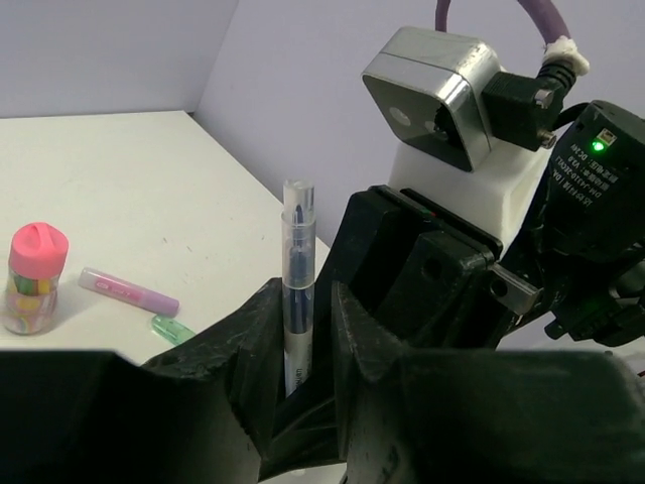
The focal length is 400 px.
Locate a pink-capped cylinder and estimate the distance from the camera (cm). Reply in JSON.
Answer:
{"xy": [35, 277], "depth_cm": 34.7}

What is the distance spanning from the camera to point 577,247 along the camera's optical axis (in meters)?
0.180

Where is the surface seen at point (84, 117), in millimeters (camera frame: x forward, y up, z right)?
(679, 222, -413)

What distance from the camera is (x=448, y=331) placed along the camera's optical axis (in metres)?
0.139

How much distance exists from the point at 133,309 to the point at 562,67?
19.32 inches

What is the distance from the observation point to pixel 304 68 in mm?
747

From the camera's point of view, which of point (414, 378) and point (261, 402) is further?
point (261, 402)

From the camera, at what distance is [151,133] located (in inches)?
29.43

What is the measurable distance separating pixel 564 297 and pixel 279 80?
69.0 cm

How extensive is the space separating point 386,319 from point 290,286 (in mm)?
43

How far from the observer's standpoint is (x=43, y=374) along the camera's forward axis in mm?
32

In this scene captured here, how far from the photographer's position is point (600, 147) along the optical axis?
0.163 m

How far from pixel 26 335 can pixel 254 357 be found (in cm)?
43.4

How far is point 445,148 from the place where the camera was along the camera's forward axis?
0.140m

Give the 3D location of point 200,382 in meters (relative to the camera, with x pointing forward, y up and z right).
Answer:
(0.046, -0.016, -0.014)

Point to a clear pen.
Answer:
(297, 252)

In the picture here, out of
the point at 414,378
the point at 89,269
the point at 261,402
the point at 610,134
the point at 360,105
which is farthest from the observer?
the point at 360,105

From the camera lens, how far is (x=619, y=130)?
0.515 ft
